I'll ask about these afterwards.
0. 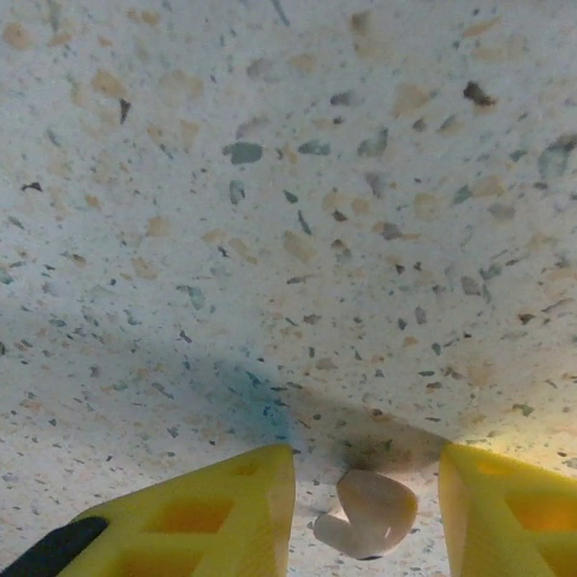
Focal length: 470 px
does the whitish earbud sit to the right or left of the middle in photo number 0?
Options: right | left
right
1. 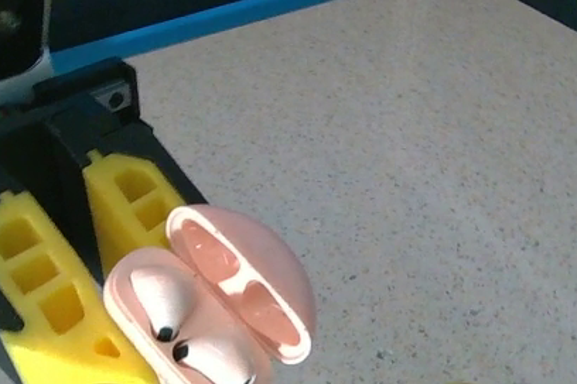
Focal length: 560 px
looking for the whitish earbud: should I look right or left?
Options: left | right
left
